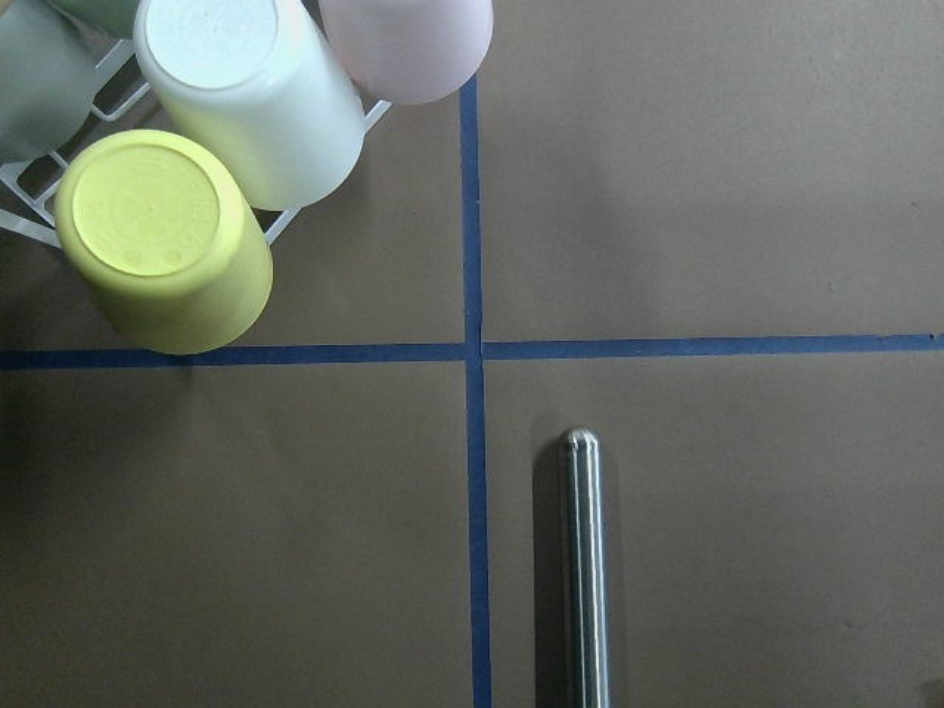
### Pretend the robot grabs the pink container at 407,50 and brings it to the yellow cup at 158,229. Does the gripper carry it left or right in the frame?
left

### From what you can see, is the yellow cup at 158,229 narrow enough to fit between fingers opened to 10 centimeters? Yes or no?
yes

